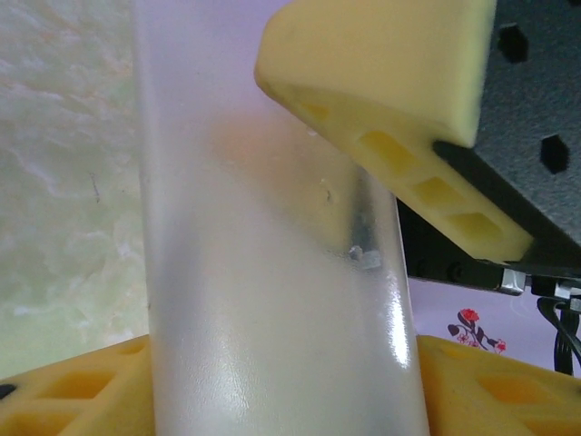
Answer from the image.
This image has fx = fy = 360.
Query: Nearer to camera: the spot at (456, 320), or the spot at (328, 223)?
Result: The spot at (328, 223).
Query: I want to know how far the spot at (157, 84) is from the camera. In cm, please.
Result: 7.5 centimeters.
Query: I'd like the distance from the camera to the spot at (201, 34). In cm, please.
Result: 7.6 centimeters.
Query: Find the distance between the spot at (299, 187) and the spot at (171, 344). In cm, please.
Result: 3.9 centimeters.
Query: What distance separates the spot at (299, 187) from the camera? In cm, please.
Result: 7.3 centimeters.
